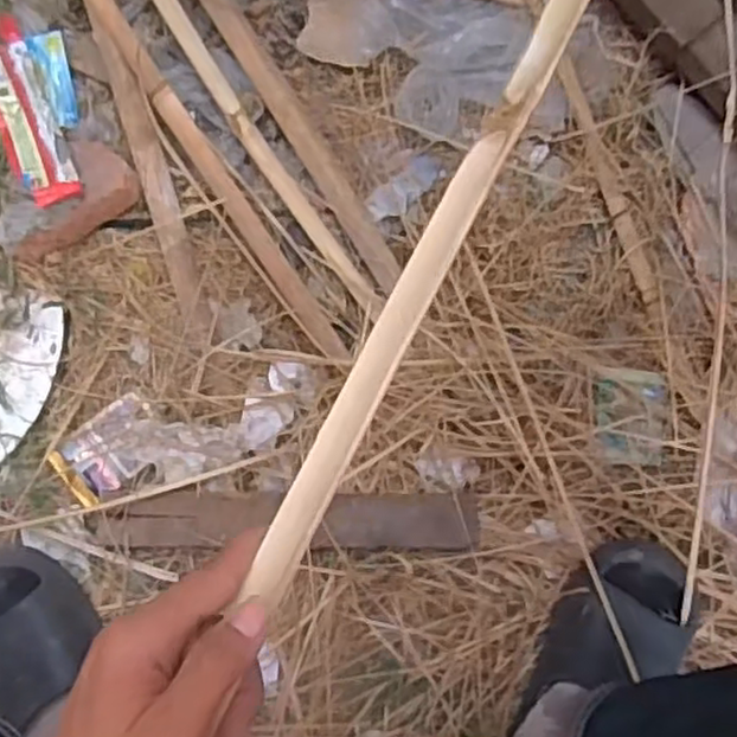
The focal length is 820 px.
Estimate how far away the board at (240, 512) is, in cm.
78.3
